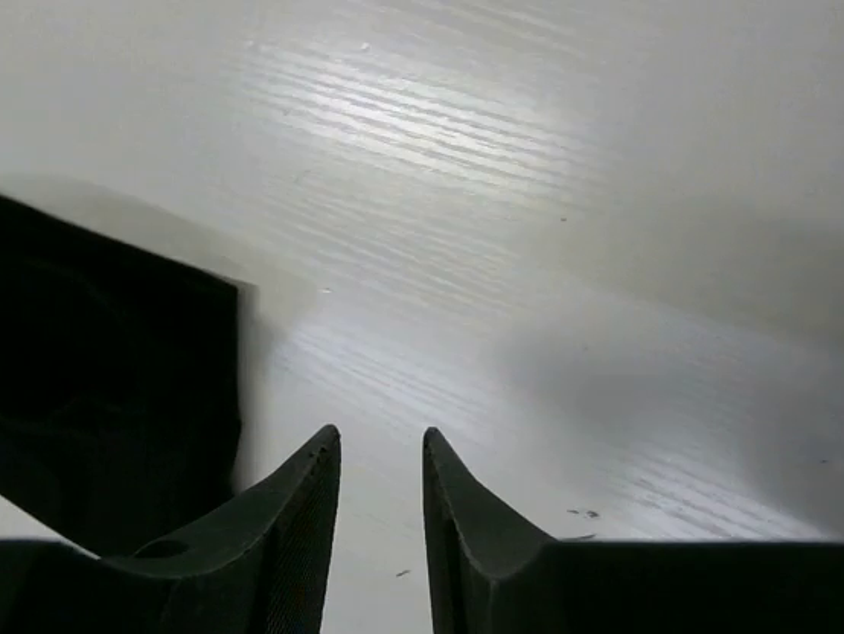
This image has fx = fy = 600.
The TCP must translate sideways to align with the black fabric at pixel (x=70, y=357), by 6.0 inches to the left.
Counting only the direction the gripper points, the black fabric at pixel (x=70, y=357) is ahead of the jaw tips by 4.0 inches.
